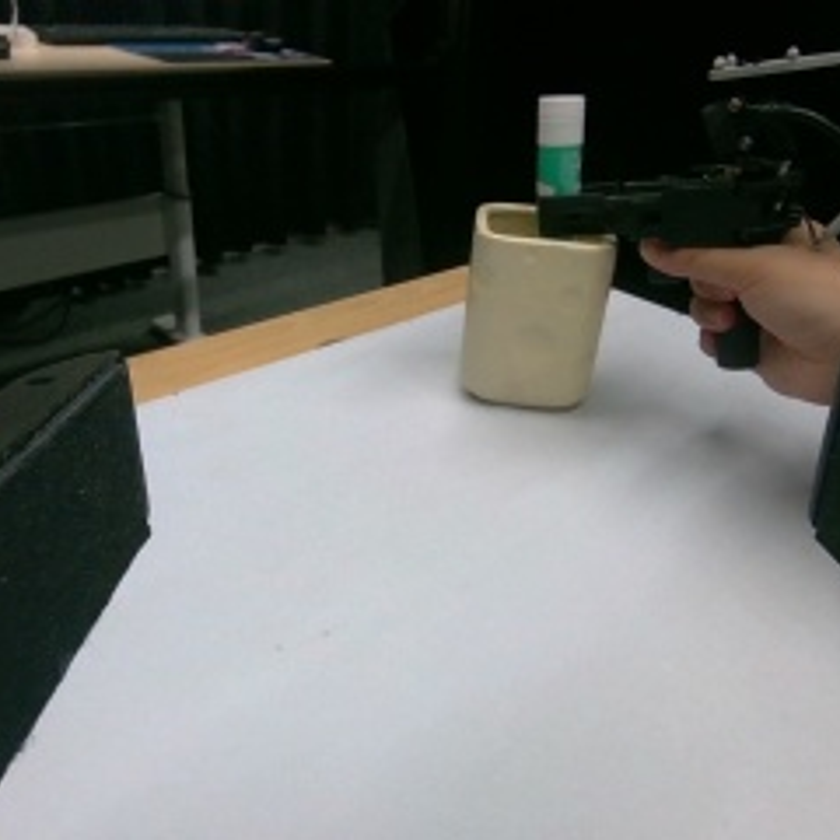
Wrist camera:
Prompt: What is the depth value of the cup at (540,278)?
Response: Maybe 17 inches.

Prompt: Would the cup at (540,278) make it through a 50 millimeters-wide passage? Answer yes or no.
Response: no

